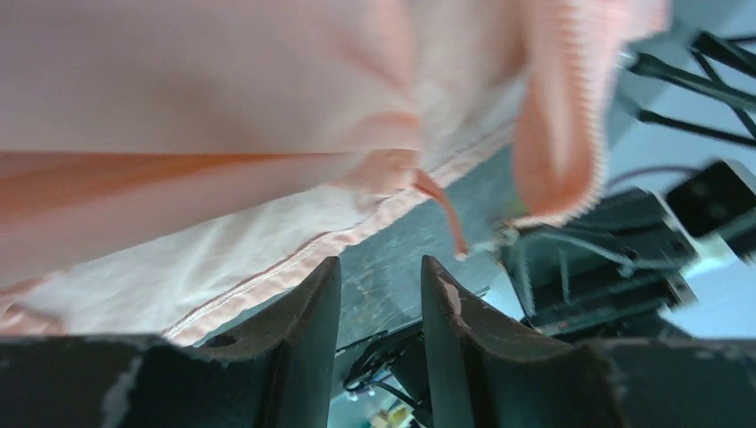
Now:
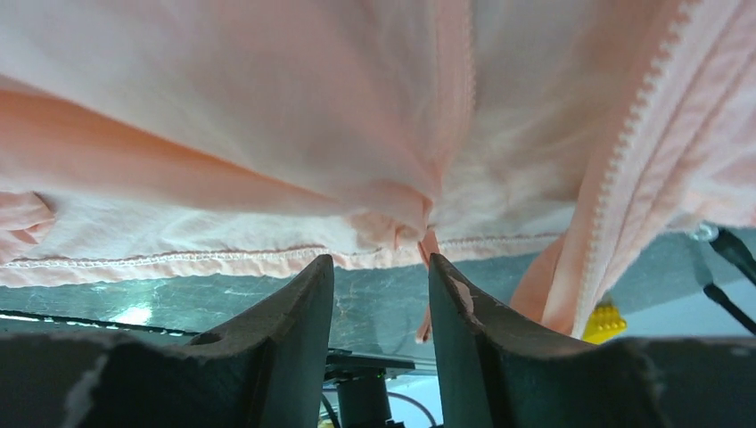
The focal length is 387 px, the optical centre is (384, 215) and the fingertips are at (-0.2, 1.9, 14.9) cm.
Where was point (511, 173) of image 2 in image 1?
[455, 75]
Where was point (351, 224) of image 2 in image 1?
[347, 187]
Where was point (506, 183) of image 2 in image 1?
[455, 87]
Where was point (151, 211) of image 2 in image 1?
[157, 274]
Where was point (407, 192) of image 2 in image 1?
[389, 123]
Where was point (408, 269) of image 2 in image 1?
[406, 218]
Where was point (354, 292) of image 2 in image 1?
[368, 267]
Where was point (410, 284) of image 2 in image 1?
[412, 234]
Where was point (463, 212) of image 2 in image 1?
[430, 135]
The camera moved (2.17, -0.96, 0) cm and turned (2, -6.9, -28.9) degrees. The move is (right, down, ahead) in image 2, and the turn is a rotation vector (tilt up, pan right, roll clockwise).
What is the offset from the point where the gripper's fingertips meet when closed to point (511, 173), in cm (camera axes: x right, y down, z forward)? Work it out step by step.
In image 1: (455, 75)
Lens distortion: small
Without the rotation = (455, 75) rotated by (-2, 6.9, 28.9) degrees = (560, 149)
Disparity in x = 560 - 511 = 49 px
Pixels from centre = 560 - 384 = 176 px
Depth = (focal length × move right - pixels from centre × move ahead) / disparity = (387 × 2.17 - 176 × 0) / 49 = (839.79 - 0) / 49 = 839.79 / 49 = 17.1 cm
Right of the camera = (x - centre x) × depth / focal length = (511 - 384) × 17.1 / 387 = 5.6 cm
Down from the camera = (y - centre y) × depth / focal length = (173 - 215) × 17.1 / 387 = -1.9 cm
Offset = (right, down, depth) - fingertips = (5.6, -1.9, 17.1) - (-0.2, 1.9, 14.9) = (5.8, -3.8, 2.2) cm
Between the fingers? no
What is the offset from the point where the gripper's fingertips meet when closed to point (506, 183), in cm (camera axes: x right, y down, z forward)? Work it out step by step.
In image 1: (455, 87)
Lens distortion: small
Without the rotation = (455, 87) rotated by (-2, 6.9, 28.9) degrees = (554, 160)
Disparity in x = 554 - 506 = 48 px
Pixels from centre = 554 - 384 = 170 px
Depth = (focal length × move right - pixels from centre × move ahead) / disparity = (387 × 2.17 - 170 × 0) / 48 = (839.79 - 0) / 48 = 839.79 / 48 = 17.5 cm
Right of the camera = (x - centre x) × depth / focal length = (506 - 384) × 17.5 / 387 = 5.5 cm
Down from the camera = (y - centre y) × depth / focal length = (183 - 215) × 17.5 / 387 = -1.4 cm
Offset = (right, down, depth) - fingertips = (5.5, -1.4, 17.5) - (-0.2, 1.9, 14.9) = (5.7, -3.3, 2.6) cm
Between the fingers? no
